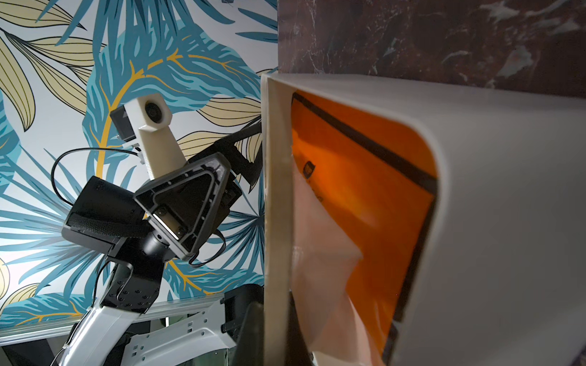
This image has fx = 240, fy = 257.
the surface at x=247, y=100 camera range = 61 centimetres.
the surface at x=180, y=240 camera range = 19 centimetres.
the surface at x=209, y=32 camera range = 54 centimetres.
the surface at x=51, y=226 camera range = 58 centimetres.
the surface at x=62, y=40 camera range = 46 centimetres.
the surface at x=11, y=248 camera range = 57 centimetres.
